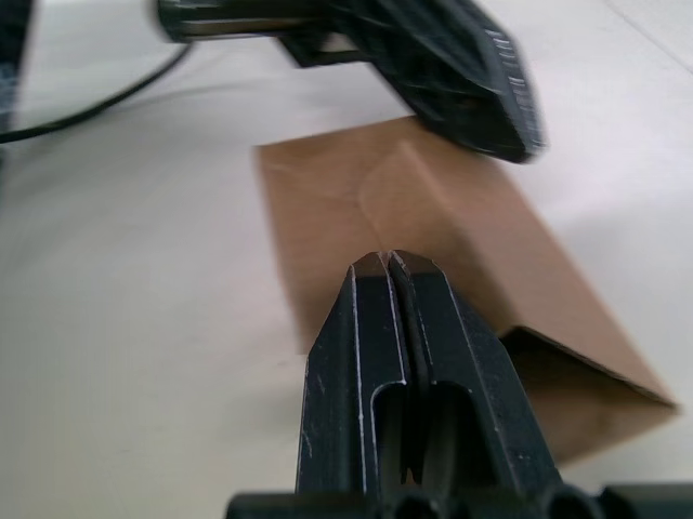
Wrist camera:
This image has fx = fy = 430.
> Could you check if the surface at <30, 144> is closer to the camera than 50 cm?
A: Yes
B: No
A
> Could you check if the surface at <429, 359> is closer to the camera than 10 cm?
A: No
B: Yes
B
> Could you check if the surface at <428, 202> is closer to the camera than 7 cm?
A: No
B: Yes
A
